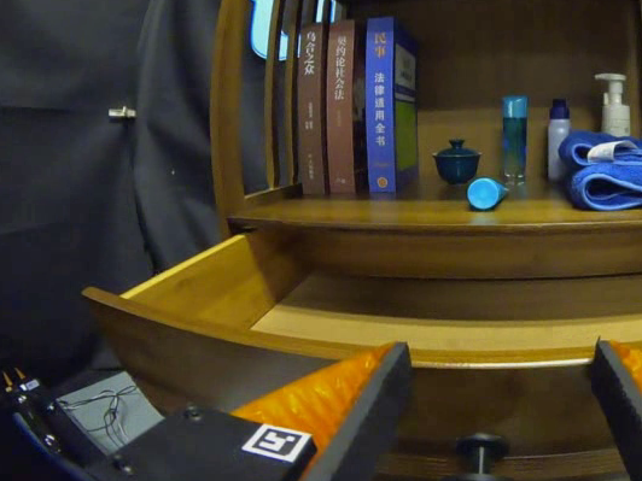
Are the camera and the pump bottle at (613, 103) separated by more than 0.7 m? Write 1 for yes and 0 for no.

0

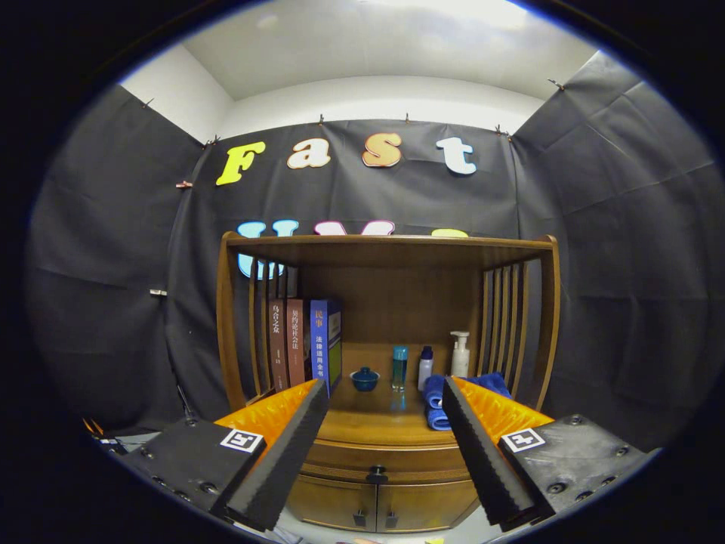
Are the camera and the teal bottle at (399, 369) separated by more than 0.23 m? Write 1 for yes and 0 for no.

1

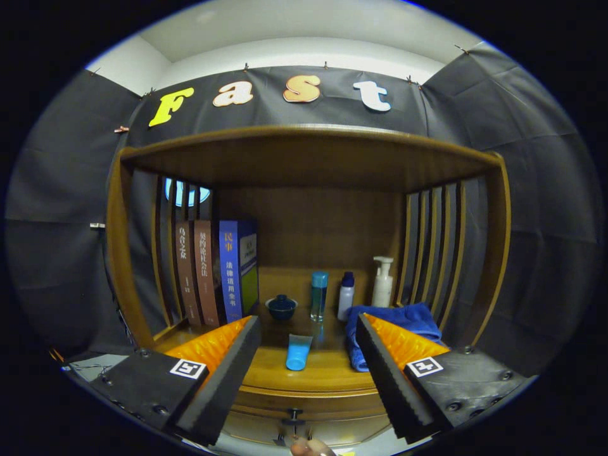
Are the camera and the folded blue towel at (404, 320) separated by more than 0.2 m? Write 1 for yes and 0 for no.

1

